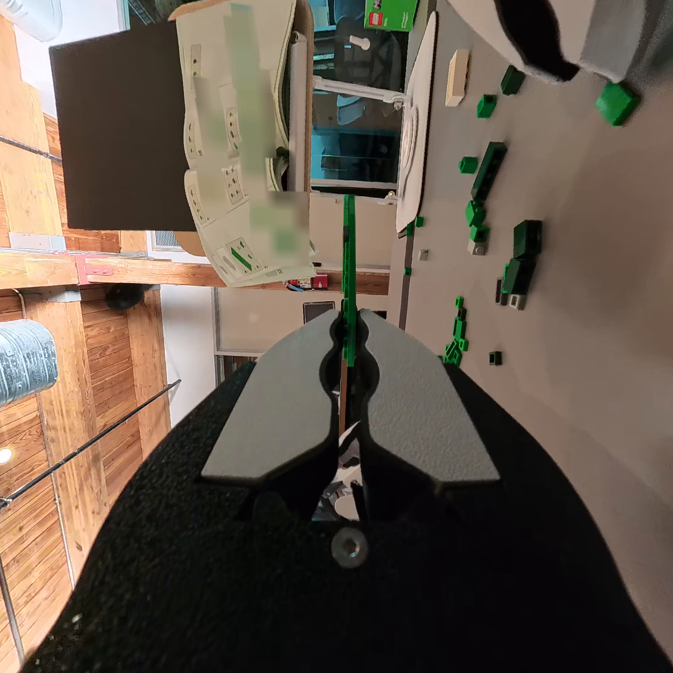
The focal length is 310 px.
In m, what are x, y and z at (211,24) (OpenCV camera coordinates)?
(-0.170, -0.425, 0.419)

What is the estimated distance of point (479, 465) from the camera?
6.6 cm

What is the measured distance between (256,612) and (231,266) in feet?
1.62

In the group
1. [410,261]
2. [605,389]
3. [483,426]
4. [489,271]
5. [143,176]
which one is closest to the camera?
[483,426]

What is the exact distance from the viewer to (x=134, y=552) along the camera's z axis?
0.176 feet

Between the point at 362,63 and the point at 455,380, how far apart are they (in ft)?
12.72

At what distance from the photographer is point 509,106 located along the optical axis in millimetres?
173

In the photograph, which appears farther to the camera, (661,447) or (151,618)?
(661,447)

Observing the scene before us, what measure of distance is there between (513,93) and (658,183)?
0.12 meters

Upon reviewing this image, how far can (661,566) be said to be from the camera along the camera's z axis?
0.08 meters

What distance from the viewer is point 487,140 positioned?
20.0 cm

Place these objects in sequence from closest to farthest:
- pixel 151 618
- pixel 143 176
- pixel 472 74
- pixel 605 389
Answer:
pixel 151 618 → pixel 605 389 → pixel 472 74 → pixel 143 176

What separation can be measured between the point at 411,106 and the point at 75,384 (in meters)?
3.48

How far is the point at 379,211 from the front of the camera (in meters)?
3.74

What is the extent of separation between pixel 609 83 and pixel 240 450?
167 millimetres

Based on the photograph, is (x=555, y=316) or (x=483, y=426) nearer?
(x=483, y=426)

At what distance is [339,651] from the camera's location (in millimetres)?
40

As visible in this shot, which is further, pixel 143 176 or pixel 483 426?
pixel 143 176

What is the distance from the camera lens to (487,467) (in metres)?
0.07

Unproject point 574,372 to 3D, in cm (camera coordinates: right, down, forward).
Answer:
(9.4, 1.4, 11.7)

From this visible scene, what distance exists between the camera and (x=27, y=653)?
280.5 centimetres

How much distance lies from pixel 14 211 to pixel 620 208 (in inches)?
144.62

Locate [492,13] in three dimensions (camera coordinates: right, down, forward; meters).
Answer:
(0.053, -0.109, 0.100)
